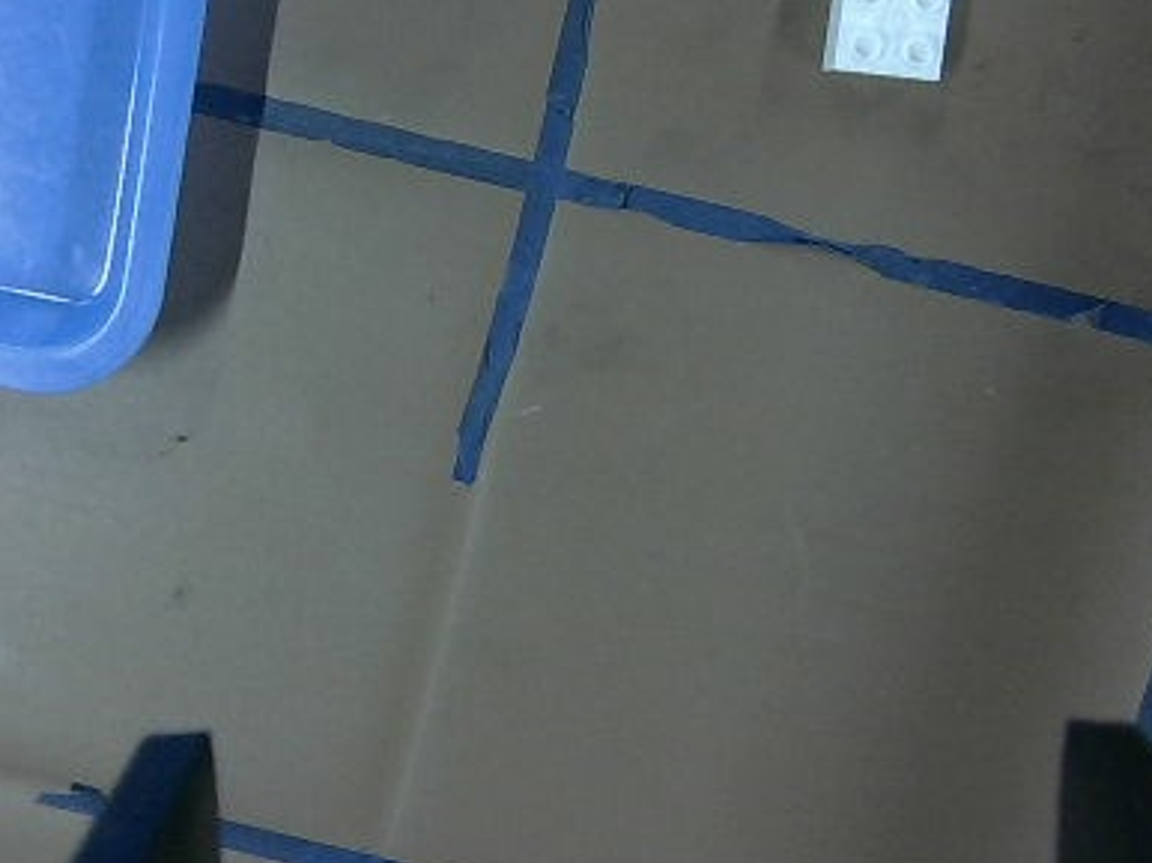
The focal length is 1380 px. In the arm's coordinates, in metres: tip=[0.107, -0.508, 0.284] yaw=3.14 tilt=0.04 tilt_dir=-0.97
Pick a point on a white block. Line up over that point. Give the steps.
White block: pixel (890, 13)
Spot straight below the gripper: (587, 385)
Gap right in the picture ≈ 0.090 m
Gap up in the picture ≈ 0.113 m
Picture right, in the arm's axes = (cos(yaw), sin(yaw)) = (cos(3.14), sin(3.14)) = (-1.000, 0.002)
Picture up, in the arm's axes = (-sin(yaw), cos(yaw)) = (-0.002, -1.000)
Move = gap right × picture right + gap up × picture up = 0.090 × (-1.000, 0.002) + 0.113 × (-0.002, -1.000) = (-0.090, -0.113) m
New position = tip + move = (0.107, -0.508) + (-0.090, -0.113) = (0.017, -0.621) m
Distance to move = √((-0.090)² + (-0.113)²) = 0.144 m
Lined up to begin with (within 0.02 m)? 0.144 ≥ 0.02, so no
